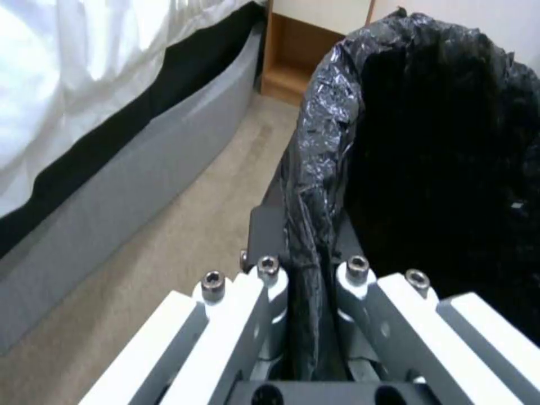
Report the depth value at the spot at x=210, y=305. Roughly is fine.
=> 9 cm.
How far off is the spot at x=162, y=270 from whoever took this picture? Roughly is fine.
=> 63 cm.
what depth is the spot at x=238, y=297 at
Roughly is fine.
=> 8 cm.
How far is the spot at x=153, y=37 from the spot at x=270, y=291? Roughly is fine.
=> 49 cm.
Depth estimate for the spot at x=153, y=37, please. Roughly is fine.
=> 47 cm.
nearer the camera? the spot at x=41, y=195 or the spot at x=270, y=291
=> The spot at x=270, y=291.
